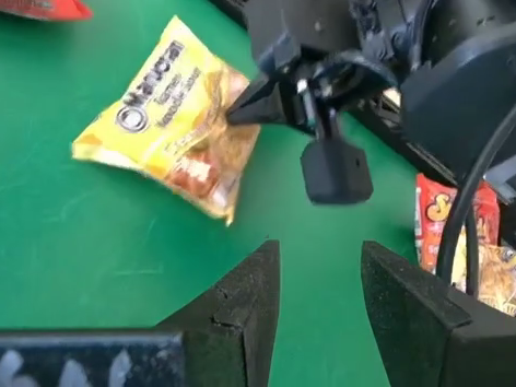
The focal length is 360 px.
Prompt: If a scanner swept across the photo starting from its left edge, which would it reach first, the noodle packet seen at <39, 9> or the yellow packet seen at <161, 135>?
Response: the noodle packet

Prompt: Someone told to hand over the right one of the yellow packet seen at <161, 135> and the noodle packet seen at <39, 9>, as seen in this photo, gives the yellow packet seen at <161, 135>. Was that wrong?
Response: no

